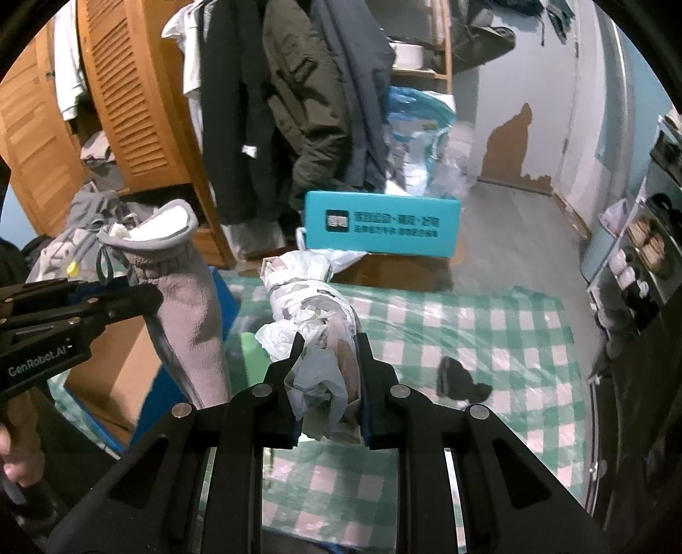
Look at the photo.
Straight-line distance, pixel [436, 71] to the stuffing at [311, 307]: 30 inches.
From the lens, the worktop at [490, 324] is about 15 inches away.
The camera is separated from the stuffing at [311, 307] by 5 inches.
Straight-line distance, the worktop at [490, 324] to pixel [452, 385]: 6 inches.
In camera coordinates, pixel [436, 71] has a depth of 21 inches.
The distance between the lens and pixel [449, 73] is 19 inches.
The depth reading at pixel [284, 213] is 27 inches.
